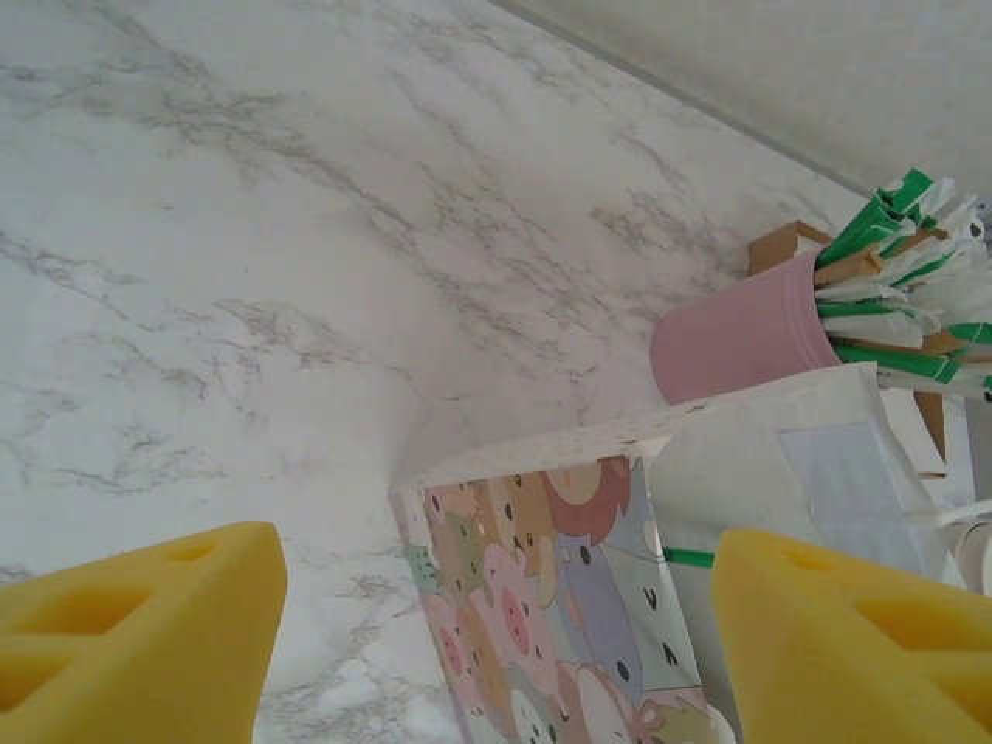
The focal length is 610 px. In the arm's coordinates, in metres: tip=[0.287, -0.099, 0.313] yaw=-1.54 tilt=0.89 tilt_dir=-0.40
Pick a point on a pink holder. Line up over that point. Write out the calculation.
Pink holder: pixel (752, 334)
Where the gripper would land: (266, 542)
Error right in the picture ≈ 0.298 m
Error up in the picture ≈ 0.148 m
Picture right, in the arm's axes = (cos(yaw), sin(yaw)) = (cos(-1.54), sin(-1.54)) = (0.031, -1.000)
Picture up, in the arm's axes = (-sin(yaw), cos(yaw)) = (1.000, 0.031)
Move = error right · picture right + error up · picture up = 0.298 · (0.031, -1.000) + 0.148 · (1.000, 0.031) = (0.157, -0.293) m
Goal = tip + move = (0.287, -0.099) + (0.157, -0.293) = (0.444, -0.392) m
Length of the move = √(0.157² + (-0.293)²) = 0.332 m
Already lined up (within 0.02 m)? 0.332 ≥ 0.02, so no
